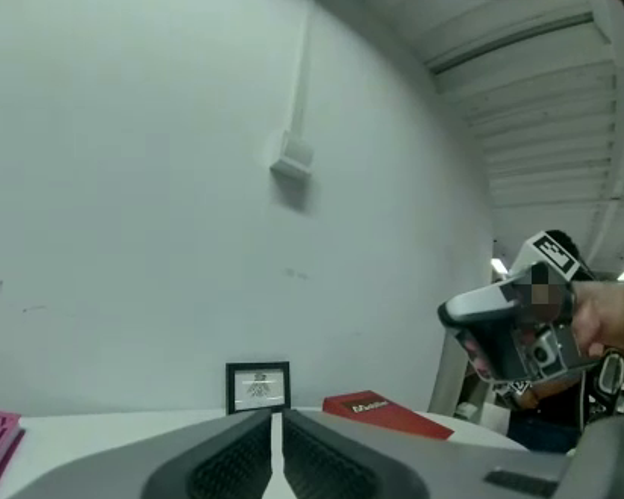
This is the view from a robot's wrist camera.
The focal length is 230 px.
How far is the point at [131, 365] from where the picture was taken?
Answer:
11.4 in
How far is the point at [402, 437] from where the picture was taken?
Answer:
2.5 in
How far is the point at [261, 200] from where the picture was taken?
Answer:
19.6 in
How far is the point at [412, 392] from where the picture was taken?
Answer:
33.1 in
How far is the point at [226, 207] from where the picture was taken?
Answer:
17.6 in
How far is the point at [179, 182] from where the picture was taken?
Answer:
15.5 in
